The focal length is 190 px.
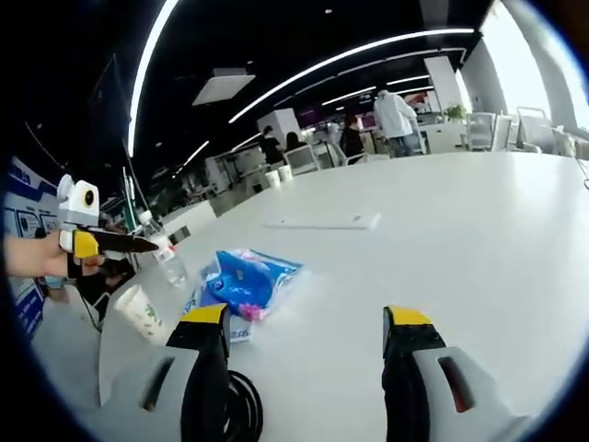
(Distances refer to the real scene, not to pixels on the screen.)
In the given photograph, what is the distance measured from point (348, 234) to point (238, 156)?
563.7cm

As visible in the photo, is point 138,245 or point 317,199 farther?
point 317,199

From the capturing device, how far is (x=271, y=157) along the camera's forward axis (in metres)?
3.535

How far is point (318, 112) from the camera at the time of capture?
315.7cm

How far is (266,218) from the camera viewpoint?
1.889 ft

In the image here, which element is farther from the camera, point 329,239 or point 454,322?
point 329,239

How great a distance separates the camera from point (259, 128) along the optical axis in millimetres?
5477

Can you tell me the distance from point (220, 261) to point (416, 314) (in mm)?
275

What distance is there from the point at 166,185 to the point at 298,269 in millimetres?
5297

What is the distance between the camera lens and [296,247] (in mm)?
352

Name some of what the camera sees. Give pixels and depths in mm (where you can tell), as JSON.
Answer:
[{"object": "blue plastic packet", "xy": [248, 281], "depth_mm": 252}, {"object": "paper cup", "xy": [138, 313]}, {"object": "white table", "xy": [460, 239], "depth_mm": 202}, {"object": "clear bottle", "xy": [161, 249]}, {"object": "coiled black cable", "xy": [241, 405]}, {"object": "flat white strip", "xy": [322, 222], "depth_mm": 409}]

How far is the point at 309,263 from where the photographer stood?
28.9 cm

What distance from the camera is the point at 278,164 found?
354.4 cm

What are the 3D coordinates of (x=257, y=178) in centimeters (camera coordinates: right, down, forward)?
(-126.1, -122.2, 500.3)

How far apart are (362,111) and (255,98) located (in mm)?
2783

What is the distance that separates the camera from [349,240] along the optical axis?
31.2cm

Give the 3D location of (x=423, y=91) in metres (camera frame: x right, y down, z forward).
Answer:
(3.233, -3.580, 3.596)

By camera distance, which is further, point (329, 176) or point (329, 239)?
point (329, 176)
